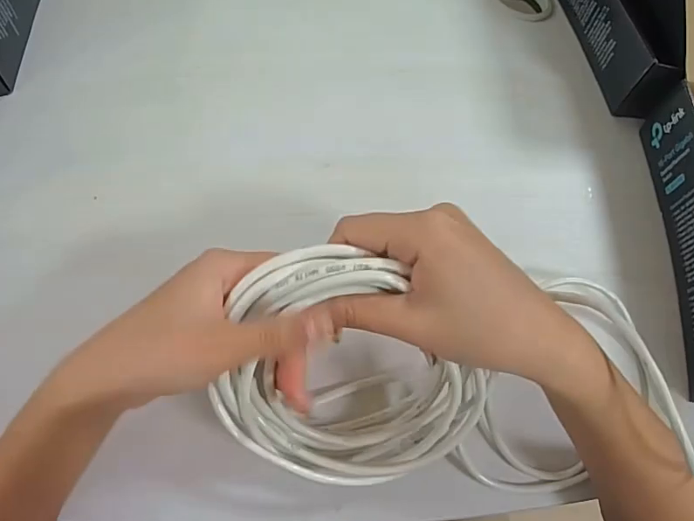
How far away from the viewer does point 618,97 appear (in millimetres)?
395

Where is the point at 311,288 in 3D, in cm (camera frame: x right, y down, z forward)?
(-1.6, 1.2, 23.6)

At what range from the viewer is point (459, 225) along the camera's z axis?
0.237 metres

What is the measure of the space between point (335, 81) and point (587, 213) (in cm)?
21.7

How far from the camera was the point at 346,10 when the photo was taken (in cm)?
42.5

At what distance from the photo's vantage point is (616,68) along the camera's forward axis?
0.391 meters

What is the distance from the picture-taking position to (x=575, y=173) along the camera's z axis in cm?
39.2

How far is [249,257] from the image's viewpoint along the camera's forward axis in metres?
0.246

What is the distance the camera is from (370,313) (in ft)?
0.778

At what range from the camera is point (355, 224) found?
0.819 ft

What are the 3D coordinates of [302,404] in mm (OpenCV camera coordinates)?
(-21, 68, 247)

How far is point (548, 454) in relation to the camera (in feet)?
1.045

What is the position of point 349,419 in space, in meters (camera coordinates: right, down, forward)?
(0.002, 0.095, 0.310)
